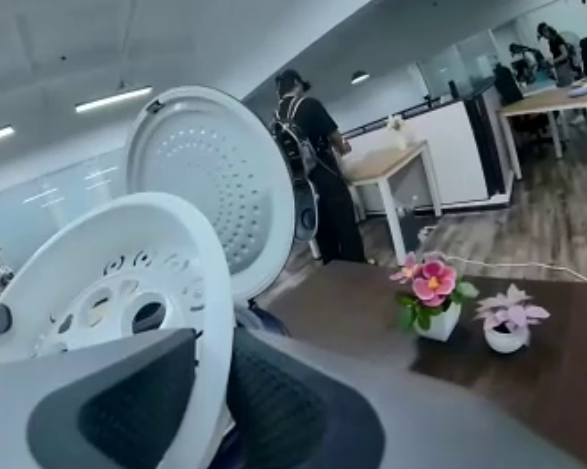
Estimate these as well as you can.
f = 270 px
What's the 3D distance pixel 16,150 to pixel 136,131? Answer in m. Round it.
5.5m
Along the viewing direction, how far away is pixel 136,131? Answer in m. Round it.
0.3m
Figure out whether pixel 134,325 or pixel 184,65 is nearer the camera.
pixel 134,325
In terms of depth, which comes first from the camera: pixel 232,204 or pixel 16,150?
pixel 232,204
